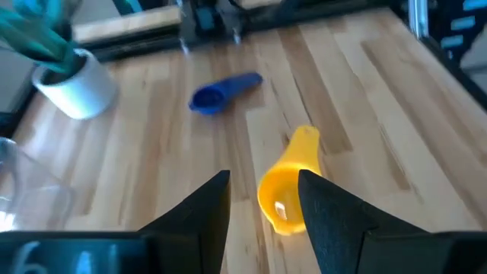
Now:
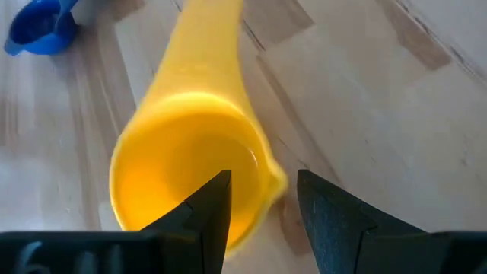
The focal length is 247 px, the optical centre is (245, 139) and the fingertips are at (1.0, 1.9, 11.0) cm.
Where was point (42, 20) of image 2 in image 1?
[208, 96]
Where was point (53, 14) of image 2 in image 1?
[214, 94]
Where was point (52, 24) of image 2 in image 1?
[216, 101]
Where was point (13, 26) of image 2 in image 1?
[195, 95]
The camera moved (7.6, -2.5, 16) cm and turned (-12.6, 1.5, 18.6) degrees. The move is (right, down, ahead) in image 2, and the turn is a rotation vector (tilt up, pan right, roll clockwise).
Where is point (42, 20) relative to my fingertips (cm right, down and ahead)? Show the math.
Match in image 1: (208, 96)
Lens distortion: small
Corrected for the turn = (208, 96) rotated by (12.6, -1.5, -18.6) degrees = (177, 54)
Parallax in x = 177 - 42 = 135 px
Pixels from centre = 177 - 245 = -68 px
Depth = (focal length * move right - pixels from centre * move ahead) / parallax = (247 * 7.6 - (-68) * 16) / 135 = (1877.2 - (-1088)) / 135 = 2965.2 / 135 = 22.0 cm
Right of the camera = (x - centre x) * depth / focal length = (42 - 245) * 22.0 / 247 = -18.1 cm
Down from the camera = (y - centre y) * depth / focal length = (20 - 139) * 22.0 / 247 = -10.6 cm
From the fingertips = (right, down, depth) - fingertips = (-18.1, -10.6, 22.0) - (1.0, 1.9, 11.0) = (-19.1, -12.5, 11.0) cm
Between the fingers? no
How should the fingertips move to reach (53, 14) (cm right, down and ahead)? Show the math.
Match in image 1: (214, 94)
Lens distortion: small
Corrected for the turn = (214, 94) rotated by (12.6, -1.5, -18.6) degrees = (183, 50)
Parallax in x = 183 - 53 = 130 px
Pixels from centre = 183 - 245 = -62 px
Depth = (focal length * move right - pixels from centre * move ahead) / parallax = (247 * 7.6 - (-62) * 16) / 130 = (1877.2 - (-992)) / 130 = 2869.2 / 130 = 22.1 cm
Right of the camera: about -17.4 cm
Down from the camera: about -11.3 cm
From the fingertips = (right, down, depth) - fingertips = (-17.4, -11.3, 22.1) - (1.0, 1.9, 11.0) = (-18.4, -13.2, 11.1) cm
Between the fingers? no
